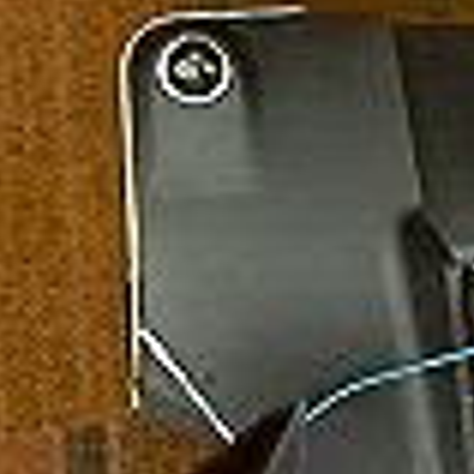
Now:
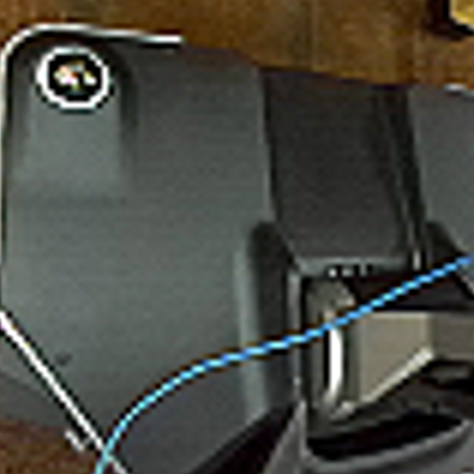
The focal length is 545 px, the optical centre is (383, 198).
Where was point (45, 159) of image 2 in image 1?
[173, 162]
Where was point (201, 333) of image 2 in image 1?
[352, 342]
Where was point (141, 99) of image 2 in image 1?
[264, 83]
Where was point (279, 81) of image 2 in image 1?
[415, 40]
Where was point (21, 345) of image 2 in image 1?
[166, 363]
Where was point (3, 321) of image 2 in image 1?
[147, 339]
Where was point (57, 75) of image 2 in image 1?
[176, 69]
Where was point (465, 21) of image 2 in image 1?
out of view
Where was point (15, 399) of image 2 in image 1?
[168, 415]
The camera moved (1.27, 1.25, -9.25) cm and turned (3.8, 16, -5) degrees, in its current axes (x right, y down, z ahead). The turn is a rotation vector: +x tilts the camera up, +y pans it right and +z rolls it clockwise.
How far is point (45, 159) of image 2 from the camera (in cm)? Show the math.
Match in image 1: (173, 162)
Lens distortion: small
Corrected for the turn = (173, 162) rotated by (-3.8, -16, 5) degrees = (-24, 167)
Shift in x = -24 - 45 = -69 px
Pixels from centre = -24 - 383 = -407 px
Depth = (focal length * move right - pixels from centre * move ahead) / shift = (545 * 1.27 - (-407) * (-9.25)) / (-69) = (692.15 - 3764.75) / (-69) = -3072.6 / (-69) = 44.5 cm
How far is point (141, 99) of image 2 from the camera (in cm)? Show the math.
Match in image 1: (264, 83)
Lens distortion: small
Corrected for the turn = (264, 83) rotated by (-3.8, -16, 5) degrees = (103, 93)
Shift in x = 103 - 141 = -38 px
Pixels from centre = 103 - 383 = -280 px
Depth = (focal length * move right - pixels from centre * move ahead) / shift = (545 * 1.27 - (-280) * (-9.25)) / (-38) = (692.15 - 2590) / (-38) = -1897.85 / (-38) = 49.9 cm
